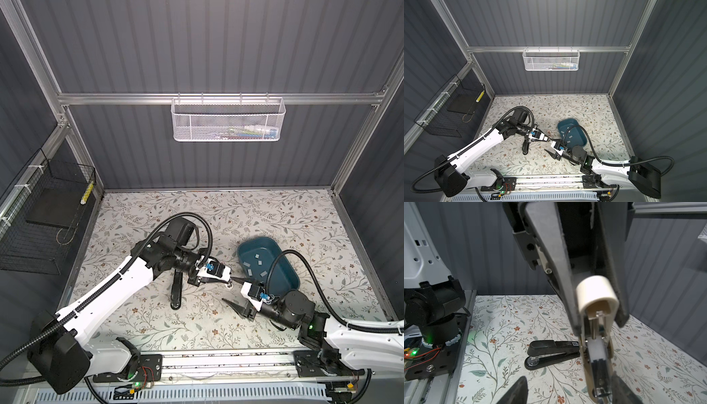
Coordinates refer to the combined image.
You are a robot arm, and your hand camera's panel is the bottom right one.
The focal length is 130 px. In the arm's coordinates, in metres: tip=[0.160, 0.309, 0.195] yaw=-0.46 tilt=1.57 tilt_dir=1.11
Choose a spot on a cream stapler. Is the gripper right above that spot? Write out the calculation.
Cream stapler: at (597, 293)
Going straight down, the gripper lands at: (568, 383)
Gap right in the picture ≈ -0.001 m
Gap up in the picture ≈ -0.003 m
Picture right, in the arm's axes = (cos(yaw), sin(yaw)) = (cos(-0.46), sin(-0.46)) = (0.896, -0.444)
Picture up, in the arm's axes = (-sin(yaw), cos(yaw)) = (0.444, 0.896)
Move = gap right · picture right + gap up · picture up = -0.001 · (0.896, -0.444) + (-0.003) · (0.444, 0.896) = (-0.002, -0.002) m
New position = tip + move = (0.160, 0.309) + (-0.002, -0.002) = (0.158, 0.307) m
Length of the move = √((-0.002)² + (-0.002)²) = 0.003 m
Lined up (within 0.02 m)? 0.003 < 0.02, so yes
